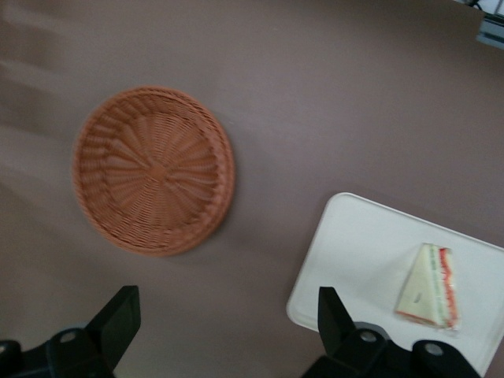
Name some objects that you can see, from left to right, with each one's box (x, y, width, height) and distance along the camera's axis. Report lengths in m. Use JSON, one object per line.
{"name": "brown wicker basket", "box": [73, 87, 162, 169], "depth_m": 0.568}
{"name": "white plastic tray", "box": [287, 193, 217, 183], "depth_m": 0.560}

